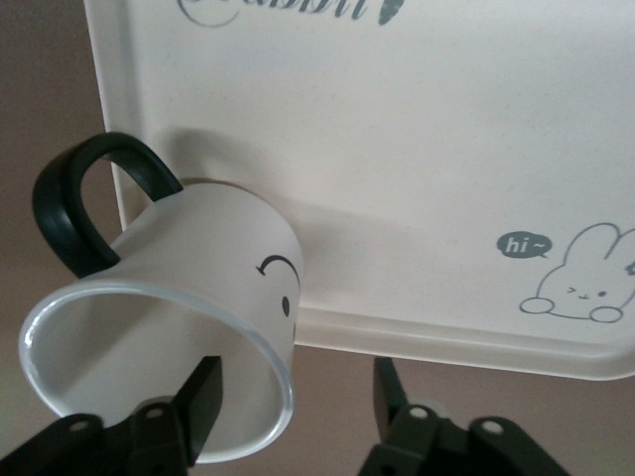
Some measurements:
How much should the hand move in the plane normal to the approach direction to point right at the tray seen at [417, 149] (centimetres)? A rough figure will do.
Move 5 centimetres to the right and 10 centimetres up.

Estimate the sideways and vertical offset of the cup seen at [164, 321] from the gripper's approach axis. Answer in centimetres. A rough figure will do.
The alignment correction needed for the cup seen at [164, 321] in the tool frame is 7 centimetres to the left and 2 centimetres up.

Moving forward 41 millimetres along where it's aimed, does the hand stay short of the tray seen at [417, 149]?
No

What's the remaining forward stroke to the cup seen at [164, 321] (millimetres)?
The cup seen at [164, 321] is 27 millimetres ahead.

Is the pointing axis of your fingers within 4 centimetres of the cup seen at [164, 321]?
No

